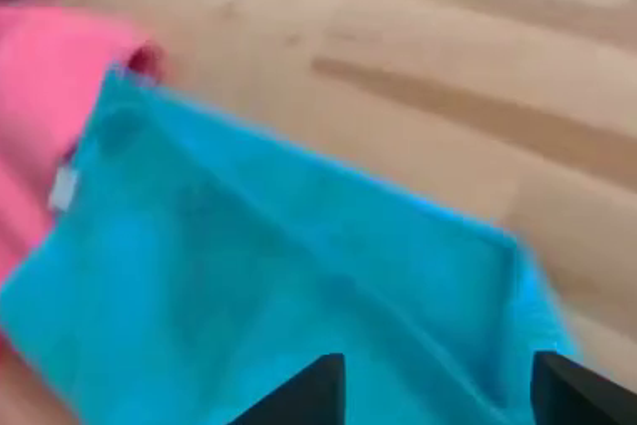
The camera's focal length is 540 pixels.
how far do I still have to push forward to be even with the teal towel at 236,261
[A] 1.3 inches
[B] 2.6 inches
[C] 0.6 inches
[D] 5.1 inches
[D]
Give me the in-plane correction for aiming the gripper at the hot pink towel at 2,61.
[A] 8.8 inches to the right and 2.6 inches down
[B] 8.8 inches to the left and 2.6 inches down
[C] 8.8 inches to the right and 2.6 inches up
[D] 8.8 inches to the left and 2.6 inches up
[D]
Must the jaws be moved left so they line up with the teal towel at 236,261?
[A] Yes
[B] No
[A]
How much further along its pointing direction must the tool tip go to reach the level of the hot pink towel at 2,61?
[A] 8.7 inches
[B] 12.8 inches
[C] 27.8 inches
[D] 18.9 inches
[A]
